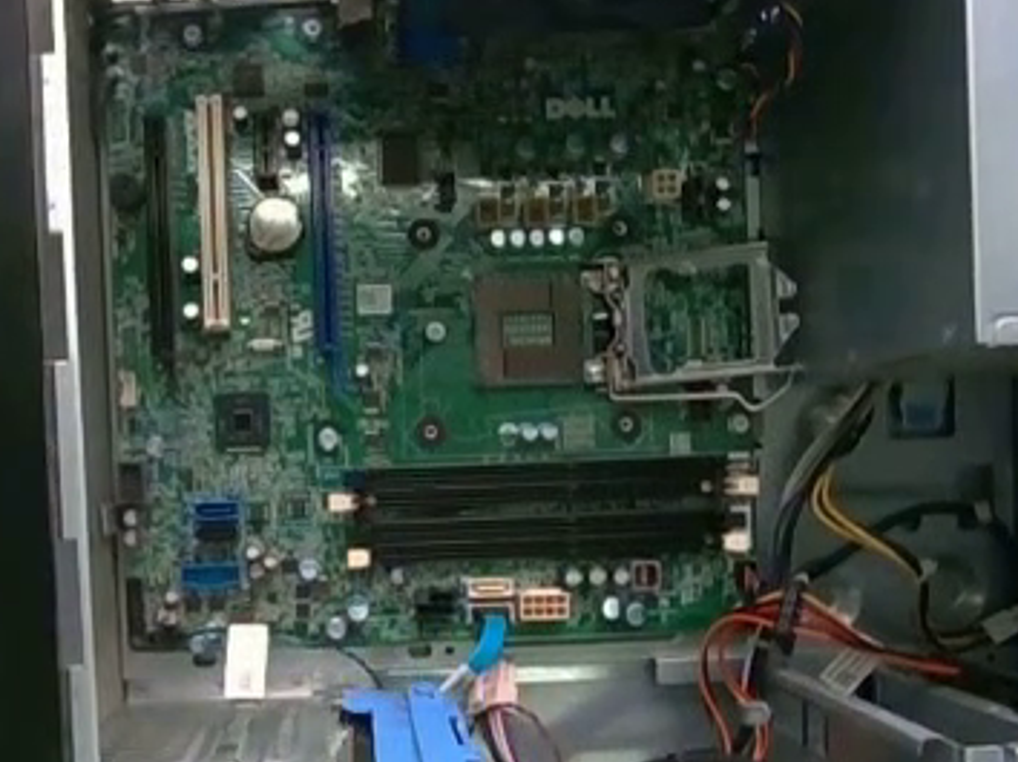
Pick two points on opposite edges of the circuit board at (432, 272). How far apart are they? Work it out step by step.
True size ≈ 21.8 cm
Edges: (430, 69), (437, 638)
Size in the image = √((437 − 430)² + (638 − 69)²) = 569 px
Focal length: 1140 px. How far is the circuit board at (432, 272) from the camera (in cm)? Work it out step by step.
Depth = focal length × true size / size in the image = 1140 × 21.8 / 569 = 43.7 cm
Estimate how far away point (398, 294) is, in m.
0.43
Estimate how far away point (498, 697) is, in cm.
43.5
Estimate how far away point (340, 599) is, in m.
0.44
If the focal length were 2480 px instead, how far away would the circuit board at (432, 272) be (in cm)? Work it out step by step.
Depth = focal length × true size / size in the image = 2480 × 21.8 / 569 = 95.0 cm
